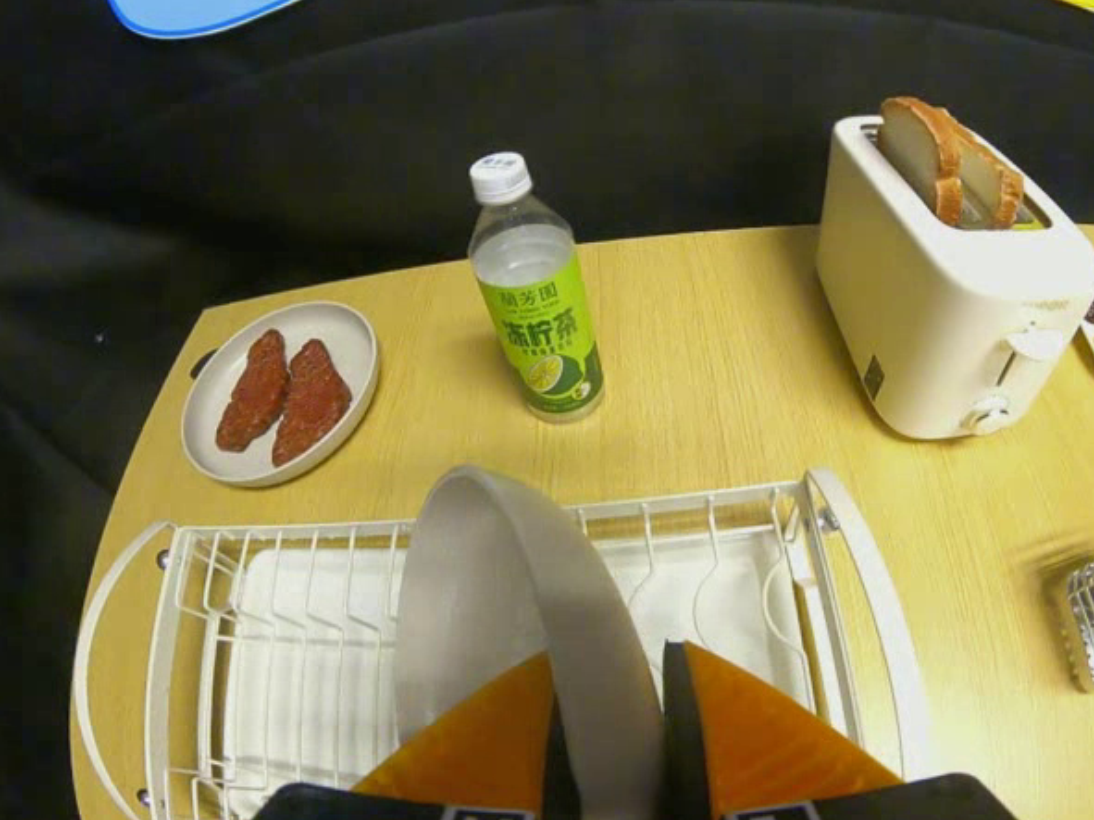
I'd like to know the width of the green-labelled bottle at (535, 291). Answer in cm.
5.7

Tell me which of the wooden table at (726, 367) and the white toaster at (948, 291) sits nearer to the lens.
white toaster

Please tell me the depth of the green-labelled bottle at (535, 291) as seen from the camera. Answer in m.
0.324

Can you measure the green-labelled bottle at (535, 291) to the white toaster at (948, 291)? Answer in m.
0.223

